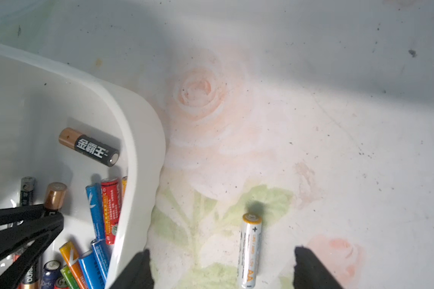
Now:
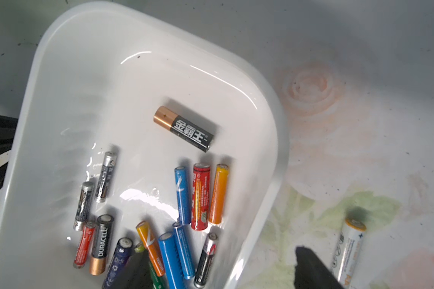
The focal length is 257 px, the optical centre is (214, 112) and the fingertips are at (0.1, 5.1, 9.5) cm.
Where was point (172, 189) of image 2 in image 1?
[86, 206]
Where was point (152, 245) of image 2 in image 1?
[75, 264]
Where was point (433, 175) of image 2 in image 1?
[316, 161]
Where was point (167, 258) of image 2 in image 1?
[88, 275]
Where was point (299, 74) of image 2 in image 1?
[185, 81]
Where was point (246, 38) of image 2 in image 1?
[134, 53]
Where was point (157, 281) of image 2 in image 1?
out of view
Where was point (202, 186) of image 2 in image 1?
[109, 200]
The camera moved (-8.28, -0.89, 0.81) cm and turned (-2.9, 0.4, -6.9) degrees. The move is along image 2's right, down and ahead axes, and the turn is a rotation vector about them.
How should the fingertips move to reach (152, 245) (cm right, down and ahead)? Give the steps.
In image 1: (75, 264)
Lens distortion: small
Corrected for the turn = (75, 264) rotated by (2.9, -0.4, 6.9) degrees = (60, 230)
Shift in x = 60 - 152 = -92 px
Pixels from centre = 60 - 214 = -154 px
Depth = (focal length × move right - pixels from centre × move ahead) / shift = (257 × (-8.28) - (-154) × 0.81) / (-92) = (-2127.96 - (-124.74)) / (-92) = -2003.22 / (-92) = 21.8 cm
Right of the camera ≈ -5.2 cm
Down from the camera ≈ 10.5 cm
Offset = (right, down, depth) - fingertips = (-5.2, 10.5, 21.8) - (0.1, 5.1, 9.5) = (-5.3, 5.4, 12.3) cm
Is that point where the fingertips would close? no
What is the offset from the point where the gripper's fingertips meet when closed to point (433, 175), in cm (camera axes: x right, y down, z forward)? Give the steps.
In image 1: (316, 161)
Lens distortion: small
Corrected for the turn = (316, 161) rotated by (2.9, -0.4, 6.9) degrees = (307, 159)
Shift in x = 307 - 433 = -126 px
Pixels from centre = 307 - 214 = 93 px
Depth = (focal length × move right - pixels from centre × move ahead) / shift = (257 × (-8.28) - 93 × 0.81) / (-126) = (-2127.96 - 75.33) / (-126) = -2203.29 / (-126) = 17.5 cm
Right of the camera ≈ 14.9 cm
Down from the camera ≈ 4.0 cm
Offset = (right, down, depth) - fingertips = (14.9, 4.0, 17.5) - (0.1, 5.1, 9.5) = (14.8, -1.1, 8.0) cm
Is that point where the fingertips would close? no
